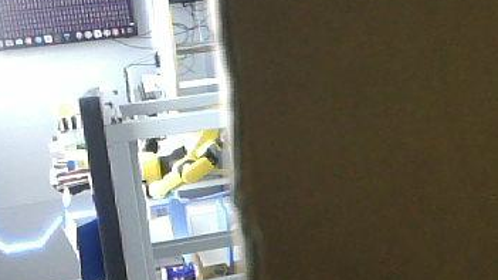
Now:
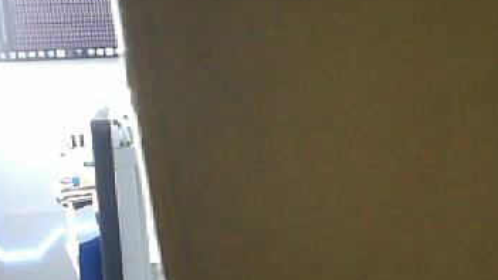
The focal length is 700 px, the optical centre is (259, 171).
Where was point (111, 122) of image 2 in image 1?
[101, 99]
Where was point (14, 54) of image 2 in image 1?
[1, 43]
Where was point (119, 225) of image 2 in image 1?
[116, 204]
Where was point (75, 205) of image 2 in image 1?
[72, 189]
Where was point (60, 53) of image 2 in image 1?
[47, 38]
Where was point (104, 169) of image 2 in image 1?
[97, 149]
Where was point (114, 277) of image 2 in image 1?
[114, 259]
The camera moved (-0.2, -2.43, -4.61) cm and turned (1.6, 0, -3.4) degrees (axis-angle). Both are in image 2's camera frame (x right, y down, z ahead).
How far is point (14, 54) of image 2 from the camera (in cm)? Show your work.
Same point in image 1: (1, 43)
Lens distortion: small
Without the rotation = (1, 43) rotated by (-1.6, 0, 3.4) degrees = (10, 48)
Disparity in y = 48 - 54 = -6 px, too small to triangulate
Depth ≈ 399.8 cm
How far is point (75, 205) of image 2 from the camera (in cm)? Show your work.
Same point in image 1: (72, 189)
Lens distortion: small
Without the rotation = (72, 189) rotated by (-1.6, 0, 3.4) degrees = (71, 197)
Disparity in y = 197 - 205 = -8 px, too small to triangulate
Depth ≈ 248.4 cm
